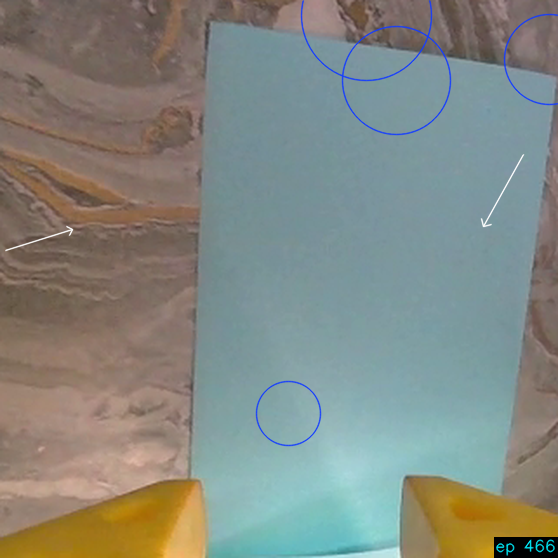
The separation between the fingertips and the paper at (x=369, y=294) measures 6.3 centimetres.
